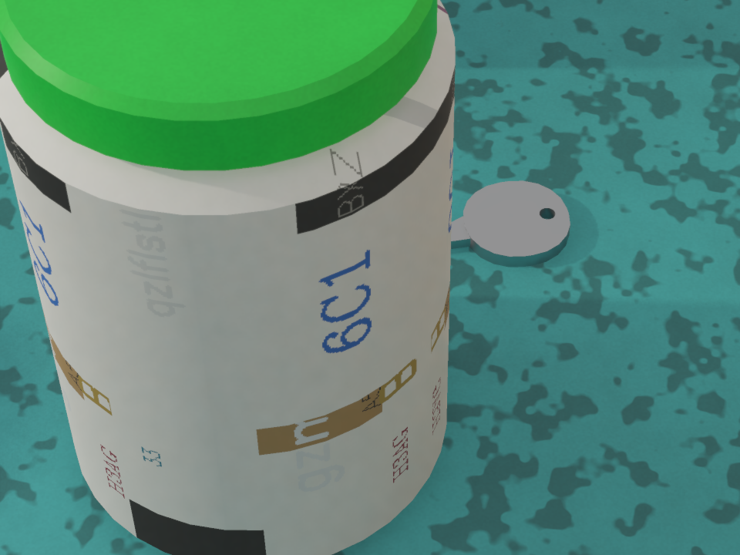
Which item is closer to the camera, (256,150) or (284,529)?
(256,150)

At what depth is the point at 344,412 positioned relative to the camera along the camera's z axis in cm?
33.9

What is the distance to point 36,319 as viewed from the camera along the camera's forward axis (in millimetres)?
425

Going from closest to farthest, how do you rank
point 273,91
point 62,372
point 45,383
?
point 273,91 < point 62,372 < point 45,383

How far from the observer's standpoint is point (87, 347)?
1.090 feet

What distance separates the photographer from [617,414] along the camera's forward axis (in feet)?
1.32

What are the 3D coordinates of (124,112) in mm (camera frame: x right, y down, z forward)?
(-39, -26, 282)

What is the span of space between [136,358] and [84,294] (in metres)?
0.02

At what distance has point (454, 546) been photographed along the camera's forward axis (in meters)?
0.38

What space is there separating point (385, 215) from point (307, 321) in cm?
2.4

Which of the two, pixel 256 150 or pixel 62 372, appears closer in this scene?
pixel 256 150

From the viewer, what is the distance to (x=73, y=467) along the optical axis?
15.55 inches

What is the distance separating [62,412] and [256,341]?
0.10 meters

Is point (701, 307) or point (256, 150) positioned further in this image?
point (701, 307)

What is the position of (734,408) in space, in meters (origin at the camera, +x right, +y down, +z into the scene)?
(0.083, 0.030, 0.403)

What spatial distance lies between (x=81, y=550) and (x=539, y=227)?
139mm

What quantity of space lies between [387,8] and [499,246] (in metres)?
0.15

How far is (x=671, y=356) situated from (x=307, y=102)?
161mm

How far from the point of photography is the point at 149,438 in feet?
1.12

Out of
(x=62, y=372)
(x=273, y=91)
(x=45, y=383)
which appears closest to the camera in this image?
(x=273, y=91)

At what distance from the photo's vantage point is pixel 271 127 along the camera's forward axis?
28.3 cm

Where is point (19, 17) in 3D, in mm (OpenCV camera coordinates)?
(-59, -44, 296)

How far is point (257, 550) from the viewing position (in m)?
0.36
